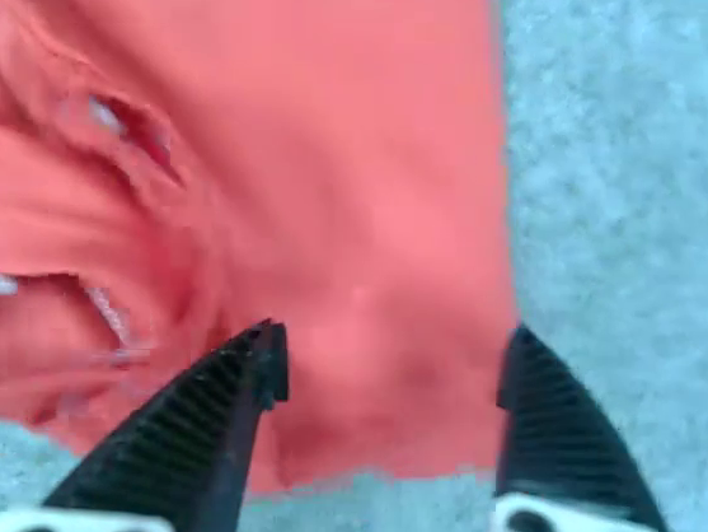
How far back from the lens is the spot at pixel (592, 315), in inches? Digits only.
8.2
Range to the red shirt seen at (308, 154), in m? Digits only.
0.167
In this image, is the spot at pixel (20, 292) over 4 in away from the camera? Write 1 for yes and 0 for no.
1
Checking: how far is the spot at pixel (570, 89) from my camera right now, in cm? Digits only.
17.2
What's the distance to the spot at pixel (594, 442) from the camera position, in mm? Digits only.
95
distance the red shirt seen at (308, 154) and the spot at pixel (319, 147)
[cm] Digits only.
0.4
